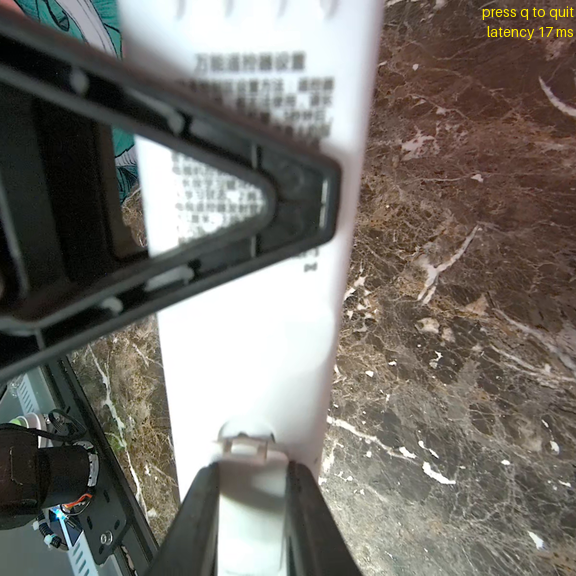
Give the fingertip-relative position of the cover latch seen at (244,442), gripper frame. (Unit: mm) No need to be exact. Left 0 millimeters; up 16 millimeters; back 0 millimeters.
